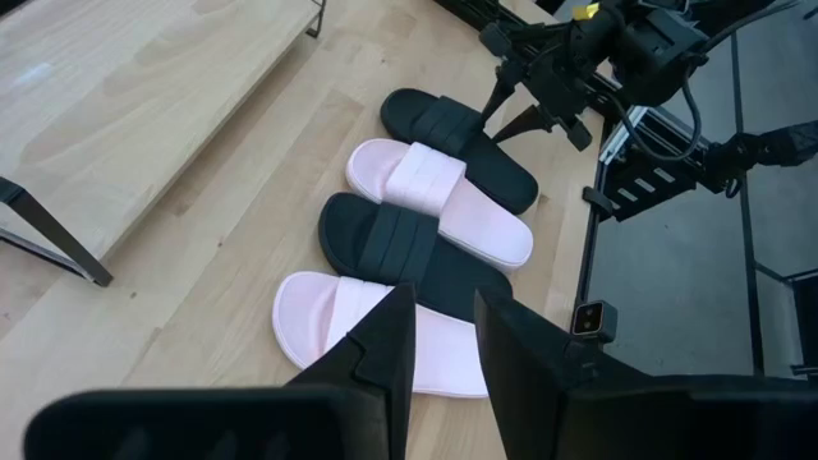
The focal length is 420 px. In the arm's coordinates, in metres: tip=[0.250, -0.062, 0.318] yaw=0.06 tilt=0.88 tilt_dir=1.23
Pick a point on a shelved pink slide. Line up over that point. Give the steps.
Shelved pink slide: at (322, 304)
Going straight down, the gripper lands at: (274, 392)
Offset right in the picture ≈ 0.032 m
Offset up in the picture ≈ 0.081 m
Picture right, in the arm's axes = (cos(yaw), sin(yaw)) = (cos(0.06), sin(0.06)) = (0.998, 0.060)
Picture up, in the arm's axes = (-sin(yaw), cos(yaw)) = (-0.060, 0.998)
Move = offset right * picture right + offset up * picture up = 0.032 * (0.998, 0.060) + 0.081 * (-0.060, 0.998) = (0.027, 0.083) m
New position = tip + move = (0.250, -0.062) + (0.027, 0.083) = (0.277, 0.021) m
Distance to move = sqrt(0.027^2 + 0.083^2) = 0.087 m
Lined up to begin with (within 0.02 m)? 0.087 >= 0.02, so no
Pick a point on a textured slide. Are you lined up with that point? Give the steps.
Textured slide: at (401, 174)
Going straight down, the gripper lands at: (274, 392)
Offset right in the picture ≈ 0.103 m
Offset up in the picture ≈ 0.234 m
Picture right, in the arm's axes = (cos(yaw), sin(yaw)) = (cos(0.06), sin(0.06)) = (0.998, 0.060)
Picture up, in the arm's axes = (-sin(yaw), cos(yaw)) = (-0.060, 0.998)
Move = offset right * picture right + offset up * picture up = 0.103 * (0.998, 0.060) + 0.234 * (-0.060, 0.998) = (0.089, 0.240) m
New position = tip + move = (0.250, -0.062) + (0.089, 0.240) = (0.339, 0.178) m
Distance to move = sqrt(0.089^2 + 0.240^2) = 0.256 m
Lined up (within 0.02 m)? 0.256 >= 0.02, so no
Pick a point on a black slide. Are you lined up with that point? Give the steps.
Black slide: at (424, 119)
Going straight down, the gripper lands at: (274, 392)
Offset right in the picture ≈ 0.132 m
Offset up in the picture ≈ 0.321 m
Picture right, in the arm's axes = (cos(yaw), sin(yaw)) = (cos(0.06), sin(0.06)) = (0.998, 0.060)
Picture up, in the arm's axes = (-sin(yaw), cos(yaw)) = (-0.060, 0.998)
Move = offset right * picture right + offset up * picture up = 0.132 * (0.998, 0.060) + 0.321 * (-0.060, 0.998) = (0.112, 0.328) m
New position = tip + move = (0.250, -0.062) + (0.112, 0.328) = (0.362, 0.266) m
Distance to move = sqrt(0.112^2 + 0.328^2) = 0.347 m
Lined up (within 0.02 m)? 0.347 >= 0.02, so no
